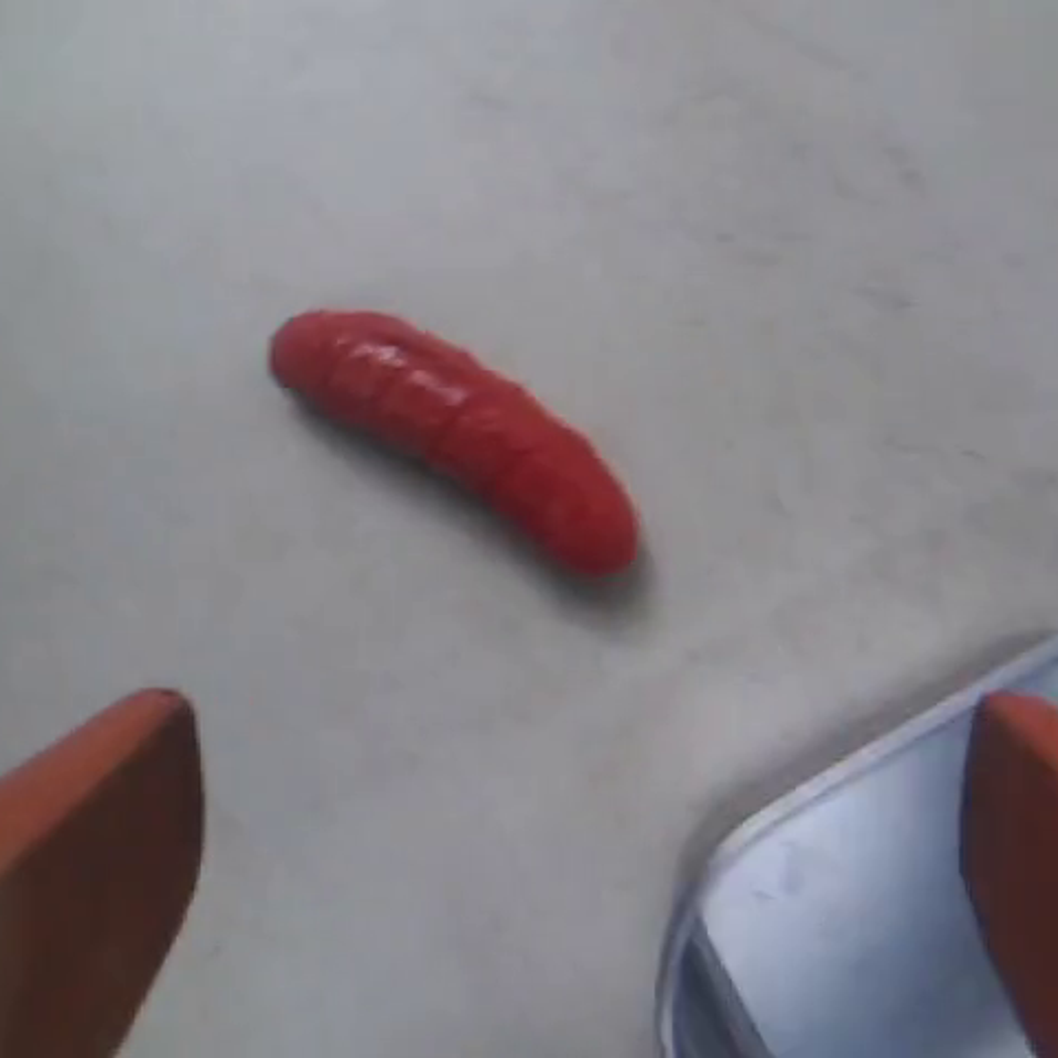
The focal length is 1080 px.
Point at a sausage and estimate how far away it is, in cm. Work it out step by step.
Position in the image: (459, 437)
Endpoints: (294, 320), (638, 539)
Size in the image = √((638 - 294)² + (539 - 320)²) = 408 px
Physical size ≈ 9.0 cm
Distance = focal length × physical size / size in the image = 1080 × 9.0 / 408 = 23.8 cm
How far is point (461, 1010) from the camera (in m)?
0.25
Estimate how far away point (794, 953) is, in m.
0.25
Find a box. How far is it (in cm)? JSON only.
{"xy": [845, 790], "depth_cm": 25.7}
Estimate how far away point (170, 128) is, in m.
0.27
